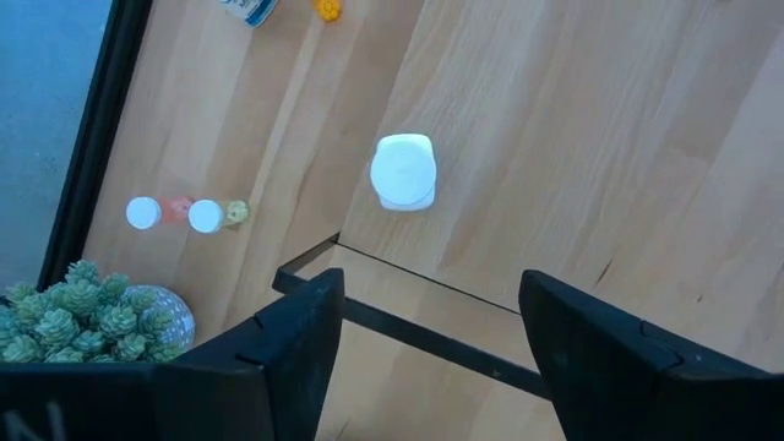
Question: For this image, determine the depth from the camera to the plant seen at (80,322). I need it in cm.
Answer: ~29.6 centimetres

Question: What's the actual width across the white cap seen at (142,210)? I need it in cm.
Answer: ~2.9 centimetres

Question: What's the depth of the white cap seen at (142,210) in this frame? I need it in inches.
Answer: ~12.9 inches

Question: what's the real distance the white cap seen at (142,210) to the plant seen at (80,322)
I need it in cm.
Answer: ~9.6 centimetres

